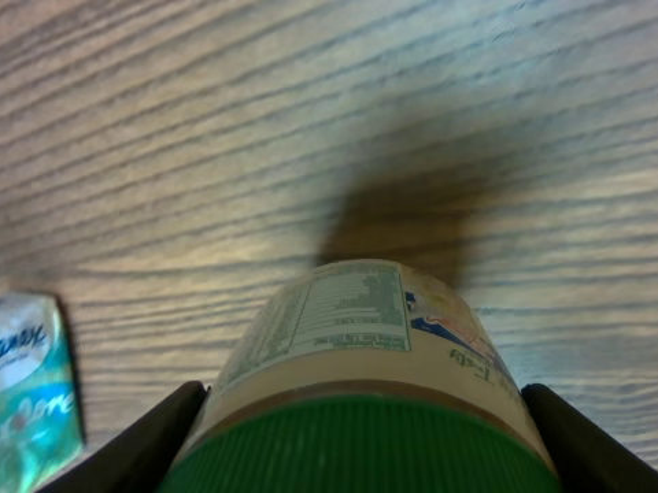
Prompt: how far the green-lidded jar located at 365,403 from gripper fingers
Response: Approx. 1.3 inches

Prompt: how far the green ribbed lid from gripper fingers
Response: Approx. 1.5 inches

